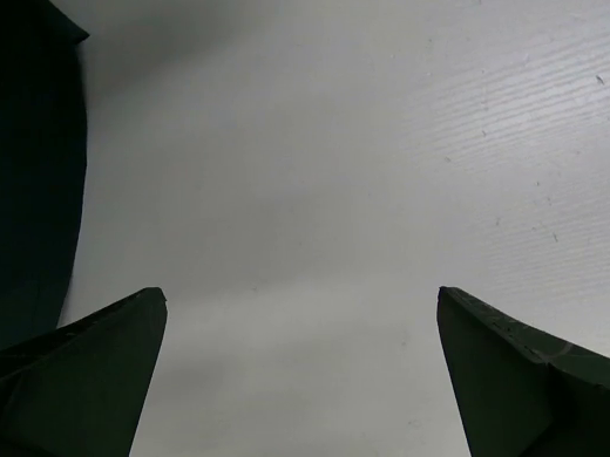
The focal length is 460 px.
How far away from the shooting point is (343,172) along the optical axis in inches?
10.87

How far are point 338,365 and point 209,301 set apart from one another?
3.58 inches

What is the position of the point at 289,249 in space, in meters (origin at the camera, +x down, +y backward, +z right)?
(0.013, -0.283, -0.010)

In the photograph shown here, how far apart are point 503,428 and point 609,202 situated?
201 mm

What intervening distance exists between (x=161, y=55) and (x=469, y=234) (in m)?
0.224

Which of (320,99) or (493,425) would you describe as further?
(320,99)

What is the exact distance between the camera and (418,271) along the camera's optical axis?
0.872 ft

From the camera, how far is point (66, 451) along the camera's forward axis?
0.303ft

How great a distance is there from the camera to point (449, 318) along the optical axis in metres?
0.135

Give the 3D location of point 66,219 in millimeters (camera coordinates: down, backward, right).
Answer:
(-6, -305, -158)

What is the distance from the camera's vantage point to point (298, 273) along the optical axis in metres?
0.281

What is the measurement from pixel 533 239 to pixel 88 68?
0.989 ft

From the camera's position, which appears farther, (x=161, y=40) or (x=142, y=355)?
(x=161, y=40)

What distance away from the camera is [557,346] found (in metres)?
0.091

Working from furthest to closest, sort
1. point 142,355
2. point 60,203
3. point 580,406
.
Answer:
point 60,203 > point 142,355 > point 580,406

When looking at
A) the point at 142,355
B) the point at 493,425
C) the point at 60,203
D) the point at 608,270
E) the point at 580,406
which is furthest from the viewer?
the point at 60,203

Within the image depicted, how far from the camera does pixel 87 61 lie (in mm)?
314

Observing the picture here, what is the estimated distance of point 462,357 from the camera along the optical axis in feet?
0.402

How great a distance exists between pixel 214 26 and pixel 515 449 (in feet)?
0.938

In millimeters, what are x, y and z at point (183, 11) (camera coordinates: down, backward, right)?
(-139, -300, -78)

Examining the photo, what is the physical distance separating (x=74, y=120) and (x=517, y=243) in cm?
28.9

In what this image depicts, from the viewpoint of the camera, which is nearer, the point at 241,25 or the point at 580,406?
the point at 580,406

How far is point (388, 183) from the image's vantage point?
10.64 inches
